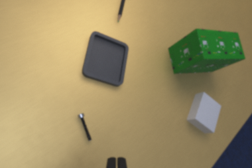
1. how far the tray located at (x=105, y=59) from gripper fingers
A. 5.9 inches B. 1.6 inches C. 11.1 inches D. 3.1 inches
C
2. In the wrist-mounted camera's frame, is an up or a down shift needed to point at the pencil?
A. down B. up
B
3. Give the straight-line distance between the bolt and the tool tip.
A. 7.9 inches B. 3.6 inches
A
